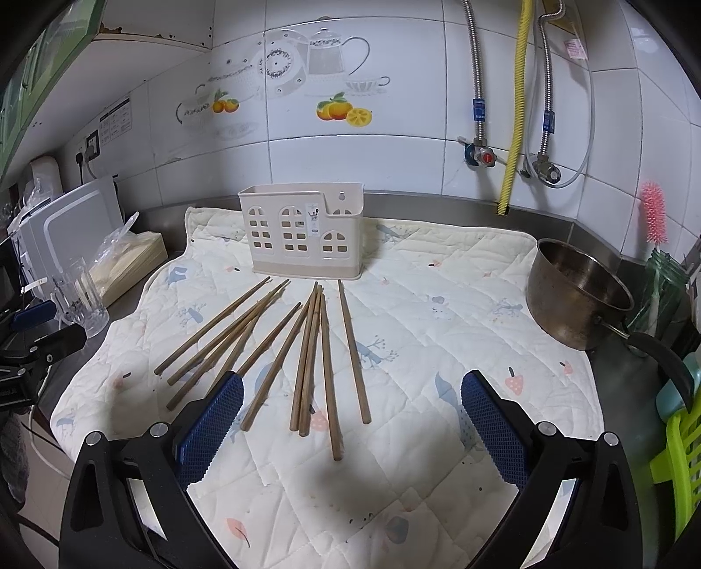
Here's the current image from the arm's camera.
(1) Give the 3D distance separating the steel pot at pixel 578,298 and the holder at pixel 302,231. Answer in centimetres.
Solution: 39.1 centimetres
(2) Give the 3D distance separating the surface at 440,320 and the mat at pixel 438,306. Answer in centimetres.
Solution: 3.2 centimetres
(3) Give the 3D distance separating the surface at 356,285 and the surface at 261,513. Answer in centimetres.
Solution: 33.1 centimetres
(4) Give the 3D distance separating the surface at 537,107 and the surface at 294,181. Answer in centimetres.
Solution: 49.1 centimetres
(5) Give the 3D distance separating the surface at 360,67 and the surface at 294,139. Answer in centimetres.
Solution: 18.7 centimetres
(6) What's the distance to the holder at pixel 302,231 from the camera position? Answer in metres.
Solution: 0.388 metres
